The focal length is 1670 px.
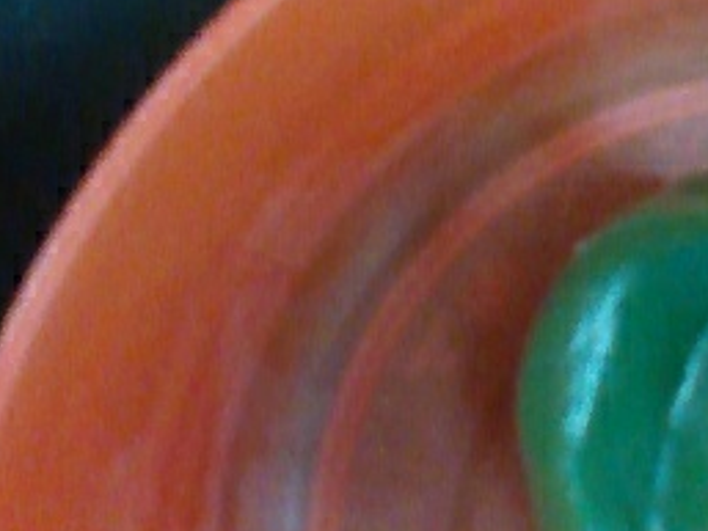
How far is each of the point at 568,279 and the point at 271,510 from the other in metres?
0.04

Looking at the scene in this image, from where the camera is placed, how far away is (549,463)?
0.358ft

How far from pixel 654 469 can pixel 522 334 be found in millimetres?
36

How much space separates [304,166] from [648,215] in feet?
0.08

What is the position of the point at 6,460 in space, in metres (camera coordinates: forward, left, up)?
(0.099, 0.020, -0.011)

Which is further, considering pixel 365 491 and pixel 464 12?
pixel 365 491

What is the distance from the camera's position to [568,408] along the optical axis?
108 millimetres

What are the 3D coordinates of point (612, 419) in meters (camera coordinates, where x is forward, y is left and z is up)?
(0.107, -0.017, -0.010)

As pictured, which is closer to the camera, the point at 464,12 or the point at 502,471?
the point at 464,12

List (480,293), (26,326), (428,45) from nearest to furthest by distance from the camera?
1. (26,326)
2. (428,45)
3. (480,293)

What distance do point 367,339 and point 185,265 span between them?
32 mm

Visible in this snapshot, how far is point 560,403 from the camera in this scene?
0.356ft

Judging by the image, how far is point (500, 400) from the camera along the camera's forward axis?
0.463ft

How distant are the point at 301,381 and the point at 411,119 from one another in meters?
0.03

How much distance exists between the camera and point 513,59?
0.13 metres

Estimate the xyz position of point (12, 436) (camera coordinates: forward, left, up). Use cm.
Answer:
(9.8, 2.0, -1.0)

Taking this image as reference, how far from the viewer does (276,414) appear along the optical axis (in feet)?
0.45

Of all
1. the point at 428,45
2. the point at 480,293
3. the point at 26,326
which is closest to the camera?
the point at 26,326

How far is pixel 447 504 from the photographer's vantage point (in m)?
0.14

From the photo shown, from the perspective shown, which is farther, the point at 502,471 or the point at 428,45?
the point at 502,471

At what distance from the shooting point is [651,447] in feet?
0.35

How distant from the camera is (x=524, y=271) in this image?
0.14 meters
